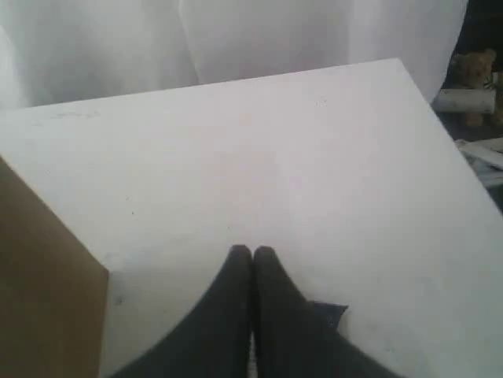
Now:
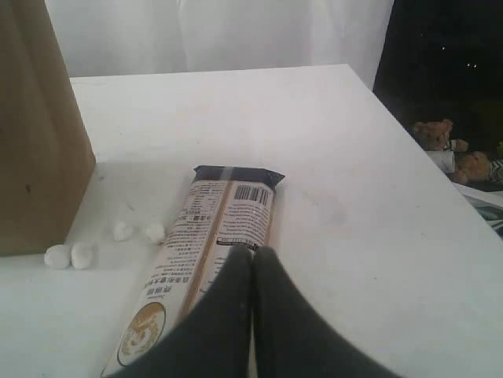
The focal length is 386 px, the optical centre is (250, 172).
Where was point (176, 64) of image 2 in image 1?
[184, 68]
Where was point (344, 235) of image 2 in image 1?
out of view
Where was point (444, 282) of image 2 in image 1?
out of view
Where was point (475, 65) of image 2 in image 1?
out of view
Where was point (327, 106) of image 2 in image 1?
[382, 146]
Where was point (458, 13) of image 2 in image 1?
out of view
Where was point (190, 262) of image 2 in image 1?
out of view
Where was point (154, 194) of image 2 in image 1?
hidden
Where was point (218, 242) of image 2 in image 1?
out of view
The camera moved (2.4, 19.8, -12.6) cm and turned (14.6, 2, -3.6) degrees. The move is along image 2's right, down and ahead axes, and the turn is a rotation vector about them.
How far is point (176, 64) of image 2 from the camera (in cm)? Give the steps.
Match in image 1: (184, 68)
Lens distortion: small
Corrected for the turn = (184, 68) rotated by (-14.6, -2, 3.6) degrees = (176, 164)
Disparity in y = 164 - 64 = 100 px
Pixels from centre = 164 - 172 = -8 px
Depth = (focal length · move down - pixels from centre · move ahead) / disparity = (386 · 19.8 - (-8) · (-12.6)) / 100 = (7642.8 - 100.8) / 100 = 7542 / 100 = 75.4 cm
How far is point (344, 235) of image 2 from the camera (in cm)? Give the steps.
Match in image 1: out of view, so can't triangulate
Depth ≈ 36.2 cm
